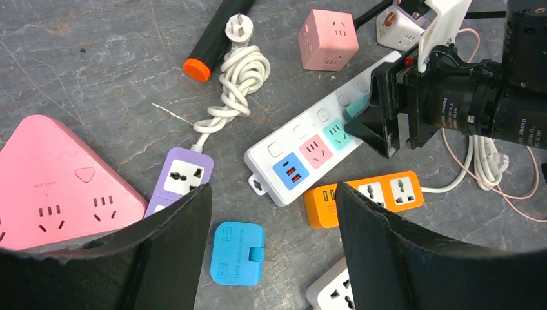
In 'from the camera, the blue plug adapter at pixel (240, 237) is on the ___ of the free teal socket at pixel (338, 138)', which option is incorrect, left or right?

right

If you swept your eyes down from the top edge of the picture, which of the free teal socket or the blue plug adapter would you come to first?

the free teal socket

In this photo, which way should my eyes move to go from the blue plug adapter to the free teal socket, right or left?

right

